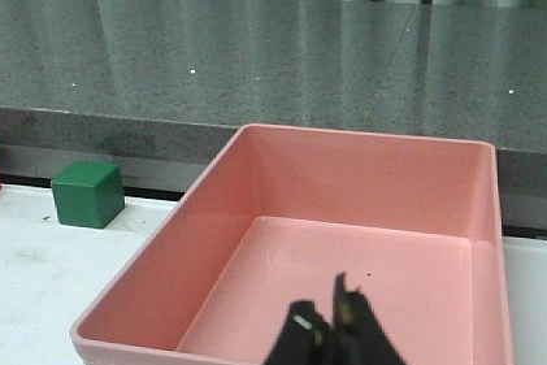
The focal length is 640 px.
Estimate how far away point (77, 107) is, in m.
0.68
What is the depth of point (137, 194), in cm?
70.1
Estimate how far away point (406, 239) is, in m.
0.62
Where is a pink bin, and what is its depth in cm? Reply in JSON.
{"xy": [294, 207], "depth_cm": 63.8}
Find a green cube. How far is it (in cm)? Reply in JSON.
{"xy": [86, 190], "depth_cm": 62.3}
